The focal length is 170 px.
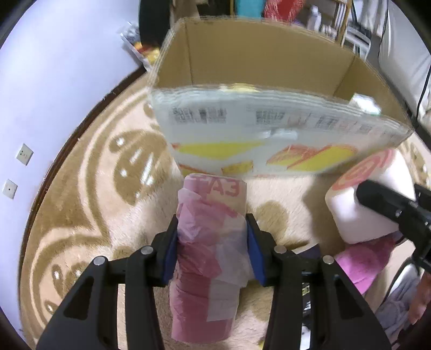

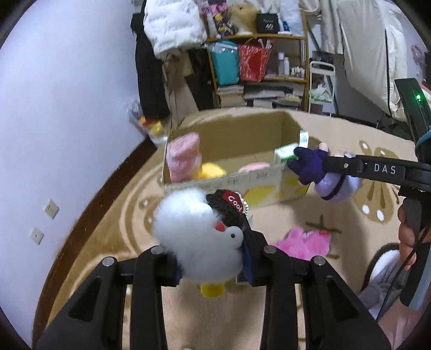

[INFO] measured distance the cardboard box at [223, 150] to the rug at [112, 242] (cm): 32
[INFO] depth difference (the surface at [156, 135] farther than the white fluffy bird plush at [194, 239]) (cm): 113
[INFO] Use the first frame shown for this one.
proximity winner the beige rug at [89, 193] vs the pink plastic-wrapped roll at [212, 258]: pink plastic-wrapped roll
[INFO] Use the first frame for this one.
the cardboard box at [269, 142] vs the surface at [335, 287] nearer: surface at [335, 287]
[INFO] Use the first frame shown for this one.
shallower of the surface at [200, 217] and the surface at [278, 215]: surface at [200, 217]
